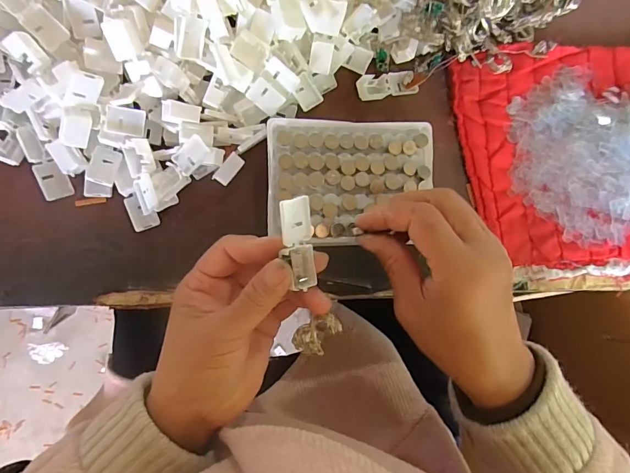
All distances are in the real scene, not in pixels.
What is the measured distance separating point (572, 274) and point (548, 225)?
4.8 centimetres

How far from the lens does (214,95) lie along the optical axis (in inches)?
12.13

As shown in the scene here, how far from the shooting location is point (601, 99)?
37.9 cm

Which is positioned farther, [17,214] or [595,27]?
[595,27]

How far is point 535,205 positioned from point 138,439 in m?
0.353

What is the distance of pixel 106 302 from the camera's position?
31.1 centimetres

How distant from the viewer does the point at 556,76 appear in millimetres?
376

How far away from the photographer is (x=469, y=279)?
0.215 m

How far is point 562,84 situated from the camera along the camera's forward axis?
0.373 meters

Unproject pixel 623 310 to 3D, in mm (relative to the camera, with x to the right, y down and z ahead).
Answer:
(592, 142, 784)

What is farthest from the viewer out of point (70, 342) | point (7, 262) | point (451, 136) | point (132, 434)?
point (70, 342)

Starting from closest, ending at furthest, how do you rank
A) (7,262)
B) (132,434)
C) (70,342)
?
1. (132,434)
2. (7,262)
3. (70,342)

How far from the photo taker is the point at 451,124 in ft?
1.193

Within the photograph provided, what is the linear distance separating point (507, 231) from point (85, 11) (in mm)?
374

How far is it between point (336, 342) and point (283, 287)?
0.200 meters

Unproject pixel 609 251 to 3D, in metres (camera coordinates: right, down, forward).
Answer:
(0.262, 0.013, 0.363)

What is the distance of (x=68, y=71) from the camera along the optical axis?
27.5cm

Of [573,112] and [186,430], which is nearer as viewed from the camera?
[186,430]

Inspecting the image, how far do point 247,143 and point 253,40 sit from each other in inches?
2.89

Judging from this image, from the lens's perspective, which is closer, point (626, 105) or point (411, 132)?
point (411, 132)

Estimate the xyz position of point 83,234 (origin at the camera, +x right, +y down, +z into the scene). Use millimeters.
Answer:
(-178, -1, 315)

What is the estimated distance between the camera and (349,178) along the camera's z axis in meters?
0.309

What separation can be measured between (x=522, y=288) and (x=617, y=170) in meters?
0.136
